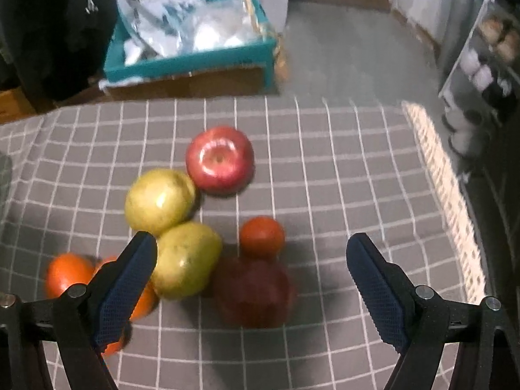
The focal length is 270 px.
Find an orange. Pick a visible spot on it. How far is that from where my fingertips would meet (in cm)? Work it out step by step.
Where the fingertips would meet: pixel (254, 239), depth ≈ 12.9 cm
Orange: pixel (262, 236), depth ≈ 24.8 cm
Ahead = object depth - fingertip depth = 24.8 - 12.9 = 11.9 cm
Right of the fingertips ≈ 0.9 cm
Down from the fingertips ≈ 3.0 cm
Total distance = √(ahead² + right² + down²) = √(11.9² + 0.9² + 3.0²) = 12.3 cm
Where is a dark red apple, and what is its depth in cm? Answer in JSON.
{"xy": [255, 293], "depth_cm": 20.0}
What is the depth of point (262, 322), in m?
0.199
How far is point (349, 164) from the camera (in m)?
0.329
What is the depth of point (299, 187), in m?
0.318
